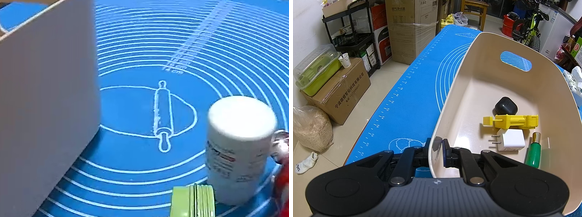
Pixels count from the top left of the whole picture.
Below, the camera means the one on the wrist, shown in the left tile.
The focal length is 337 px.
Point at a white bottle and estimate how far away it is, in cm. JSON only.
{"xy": [240, 160], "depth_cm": 17.5}
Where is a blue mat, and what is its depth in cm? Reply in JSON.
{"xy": [285, 51], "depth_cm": 34.8}
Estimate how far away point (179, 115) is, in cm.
26.6
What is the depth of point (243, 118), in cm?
17.4
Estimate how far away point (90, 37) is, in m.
0.181
